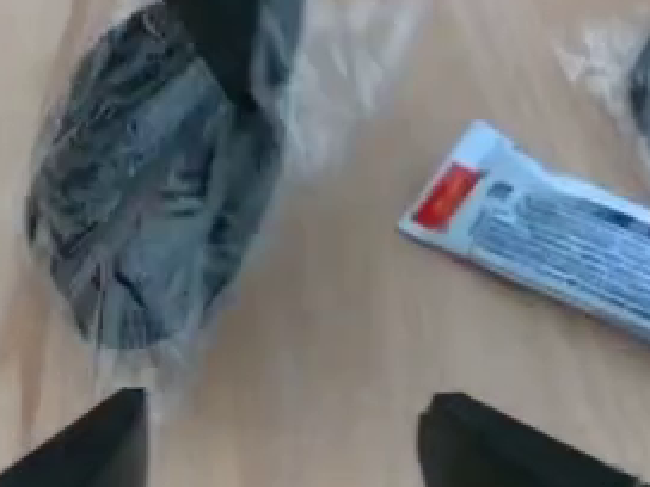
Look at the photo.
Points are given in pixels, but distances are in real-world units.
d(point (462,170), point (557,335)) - 47 mm
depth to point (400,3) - 243 mm
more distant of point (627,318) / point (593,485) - point (627,318)
